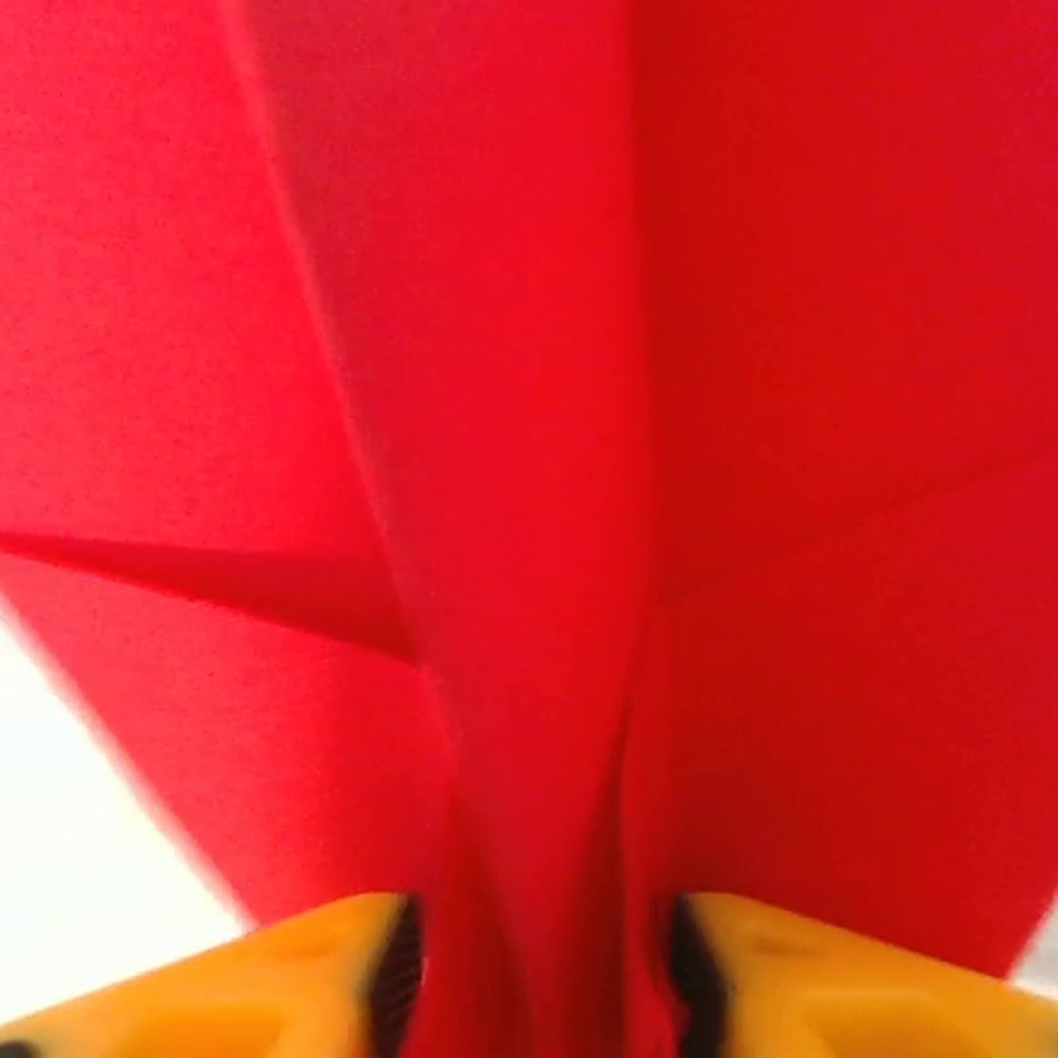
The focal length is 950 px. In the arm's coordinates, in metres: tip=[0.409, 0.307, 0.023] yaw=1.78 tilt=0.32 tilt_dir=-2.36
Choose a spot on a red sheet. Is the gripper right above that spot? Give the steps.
Red sheet: pixel (576, 460)
Where the gripper would land: (544, 941)
Offset right in the image ~ 0.004 m
Offset up in the image ~ 0.046 m
Image right, in the arm's axes = (cos(yaw), sin(yaw)) = (cos(1.78), sin(1.78)) = (-0.208, 0.978)
Image up, in the arm's axes = (-sin(yaw), cos(yaw)) = (-0.978, -0.208)
Move = offset right * image right + offset up * image up = 0.004 * (-0.208, 0.978) + 0.046 * (-0.978, -0.208) = (-0.046, -0.006) m
Goal = tip + move = (0.409, 0.307) + (-0.046, -0.006) = (0.363, 0.301) m
Distance to move = sqrt((-0.046)**2 + (-0.006)**2) = 0.046 m
Lined up (within 0.02 m)? 0.046 >= 0.02, so no
